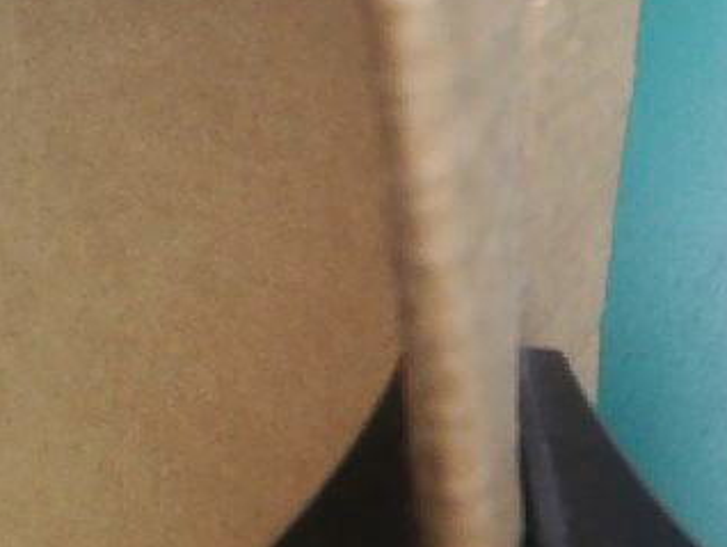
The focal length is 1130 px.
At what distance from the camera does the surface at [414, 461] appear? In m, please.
Close to 0.096 metres.
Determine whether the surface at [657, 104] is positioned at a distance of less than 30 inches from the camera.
yep
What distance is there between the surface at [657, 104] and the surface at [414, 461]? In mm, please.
approx 297 millimetres
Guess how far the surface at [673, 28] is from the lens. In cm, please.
That's 37.3 centimetres.
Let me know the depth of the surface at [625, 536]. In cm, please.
8.5 centimetres or so.
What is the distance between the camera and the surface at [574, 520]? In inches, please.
Somewhere near 3.4 inches.
